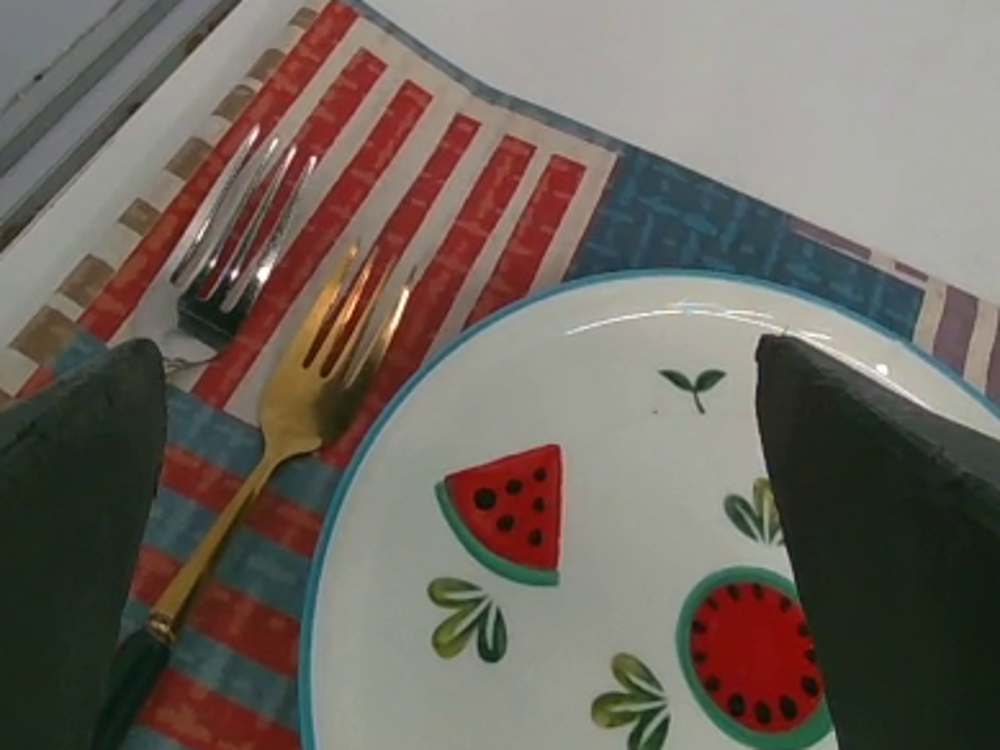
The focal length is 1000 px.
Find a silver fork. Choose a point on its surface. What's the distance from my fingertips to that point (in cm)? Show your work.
Where the fingertips would meet: pixel (457, 366), depth ≈ 14.9 cm
Silver fork: pixel (222, 263), depth ≈ 27.6 cm
Forward = object depth − fingertip depth = 27.6 − 14.9 = 12.7 cm
Right of the fingertips ≈ -6.7 cm
Down from the fingertips ≈ -1.2 cm
Straight-line distance = √(forward² + right² + down²) = √(12.7² + (-6.7)² + (-1.2)²) = 14.4 cm
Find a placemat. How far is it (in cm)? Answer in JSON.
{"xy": [474, 181], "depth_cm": 31.6}
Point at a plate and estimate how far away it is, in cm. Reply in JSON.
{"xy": [559, 651], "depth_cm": 22.9}
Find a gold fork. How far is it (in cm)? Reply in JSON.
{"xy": [320, 381], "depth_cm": 26.4}
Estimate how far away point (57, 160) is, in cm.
32.5
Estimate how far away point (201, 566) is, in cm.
23.2
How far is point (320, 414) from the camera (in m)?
0.259
